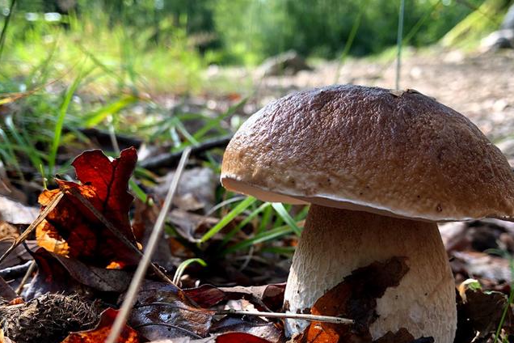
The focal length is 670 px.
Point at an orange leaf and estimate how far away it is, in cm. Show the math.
Pixel: (87, 222)
Edge pixels: (80, 260), (107, 157)
Apparent size = √((107 - 80)² + (260 - 157)²) = 106 px
Physical size ≈ 5.0 cm
Distance from the camera = focal length × physical size / apparent size = 670 × 5.0 / 106 = 31.6 cm
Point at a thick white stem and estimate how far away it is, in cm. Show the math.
Pixel: (366, 247)
Edge pixels: (300, 240), (453, 302)
Apparent size = √((453 - 300)² + (302 - 240)²) = 165 px
Physical size ≈ 7.8 cm
Distance from the camera = focal length × physical size / apparent size = 670 × 7.8 / 165 = 31.7 cm
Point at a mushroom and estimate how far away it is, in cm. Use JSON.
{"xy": [373, 194], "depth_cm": 26.9}
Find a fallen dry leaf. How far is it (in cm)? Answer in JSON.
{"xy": [353, 309], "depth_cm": 30.8}
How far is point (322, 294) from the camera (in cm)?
31.6
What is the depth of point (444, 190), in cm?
27.3
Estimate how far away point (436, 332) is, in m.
0.315
